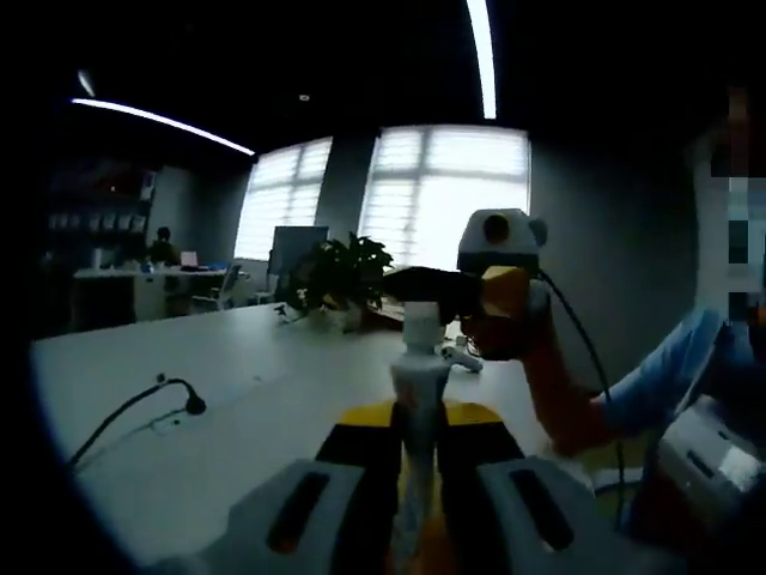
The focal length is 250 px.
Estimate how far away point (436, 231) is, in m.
2.50
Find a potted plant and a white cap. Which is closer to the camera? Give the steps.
Potted plant: pixel (336, 280), depth ~ 87.9 cm
White cap: pixel (424, 330), depth ~ 10.3 cm
Compare the depths: 10.3 < 87.9
Closer: white cap
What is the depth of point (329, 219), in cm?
279.0
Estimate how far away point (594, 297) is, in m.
1.94
